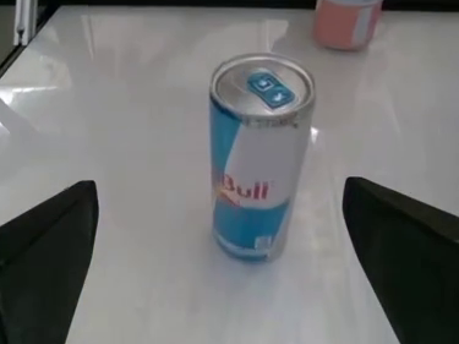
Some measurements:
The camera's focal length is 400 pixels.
the can how wide
=> I'd say 4.9 centimetres.
How far does the can lie from the point of view of this shot?
=> About 20.0 centimetres.
